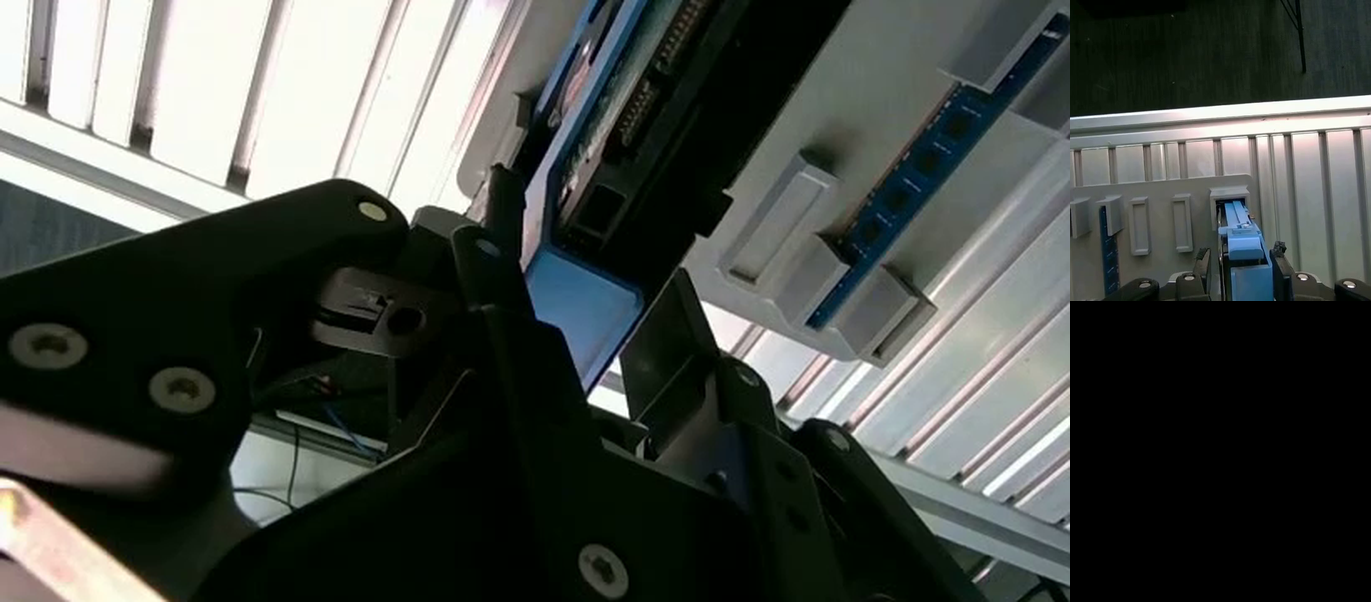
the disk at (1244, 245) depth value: 11.8 centimeters
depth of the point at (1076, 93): 111.0 centimeters
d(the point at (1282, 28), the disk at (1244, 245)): 119.6 centimeters
